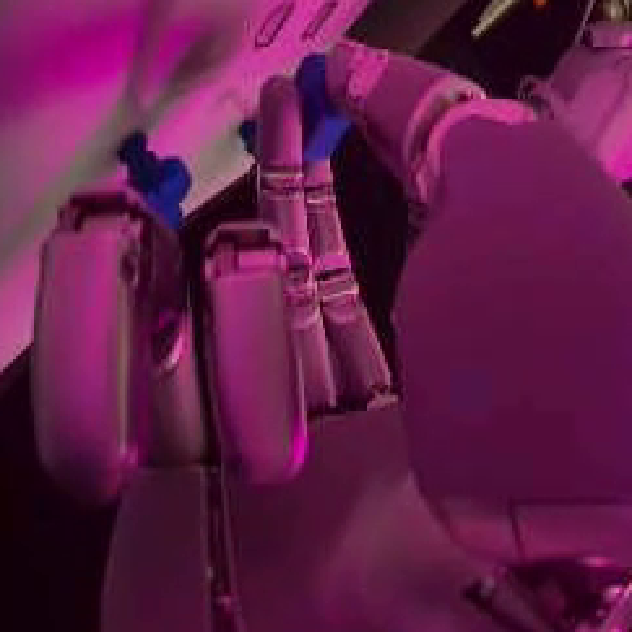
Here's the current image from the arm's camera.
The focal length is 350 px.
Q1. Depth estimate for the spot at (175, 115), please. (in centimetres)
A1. 14.4

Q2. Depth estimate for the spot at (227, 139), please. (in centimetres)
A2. 21.9

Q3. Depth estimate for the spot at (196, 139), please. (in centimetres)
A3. 18.1

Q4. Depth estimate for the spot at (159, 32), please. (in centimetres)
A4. 8.5

